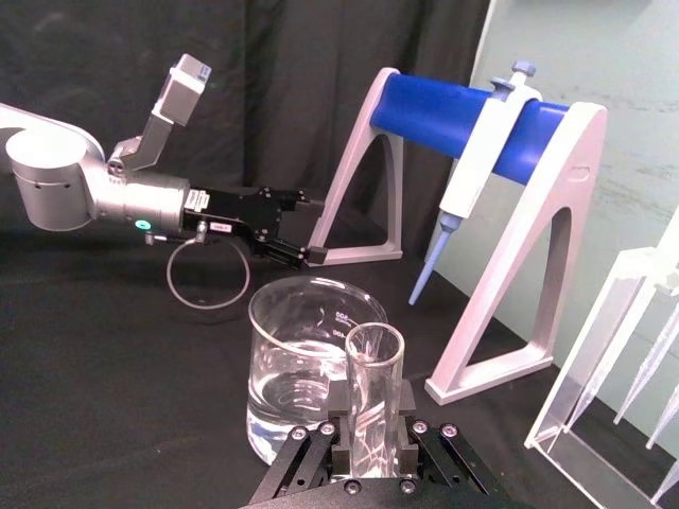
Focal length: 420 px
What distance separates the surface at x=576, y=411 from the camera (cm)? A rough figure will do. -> 34 centimetres.
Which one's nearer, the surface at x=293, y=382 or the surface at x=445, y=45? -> The surface at x=293, y=382.
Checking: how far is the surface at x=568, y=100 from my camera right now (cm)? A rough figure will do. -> 74 centimetres.
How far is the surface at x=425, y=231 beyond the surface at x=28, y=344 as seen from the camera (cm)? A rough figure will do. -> 69 centimetres.
